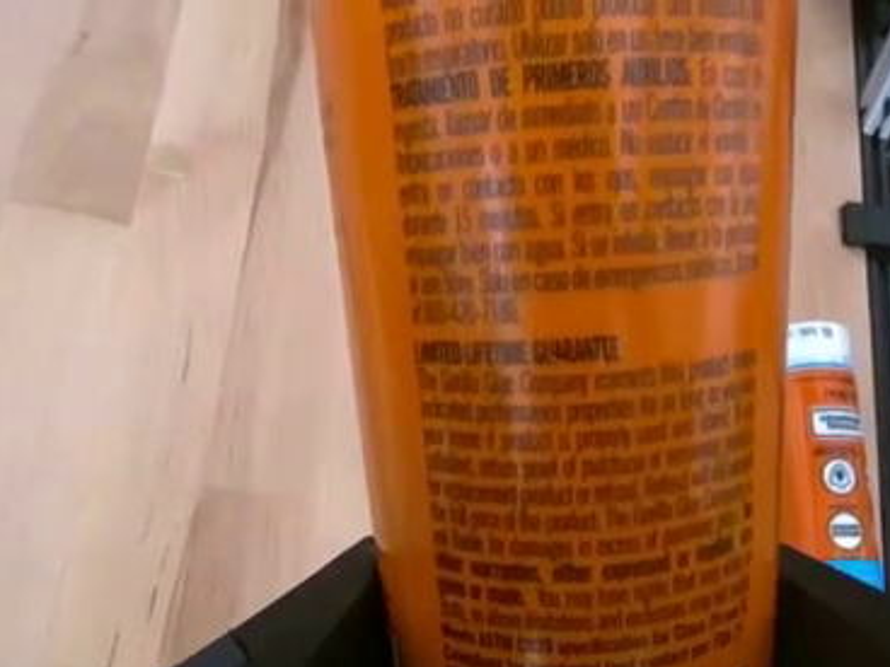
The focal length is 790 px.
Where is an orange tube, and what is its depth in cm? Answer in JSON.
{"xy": [559, 129], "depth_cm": 6.9}
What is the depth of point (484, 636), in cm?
8.0
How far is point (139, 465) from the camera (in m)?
0.306
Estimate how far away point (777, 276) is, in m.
0.082
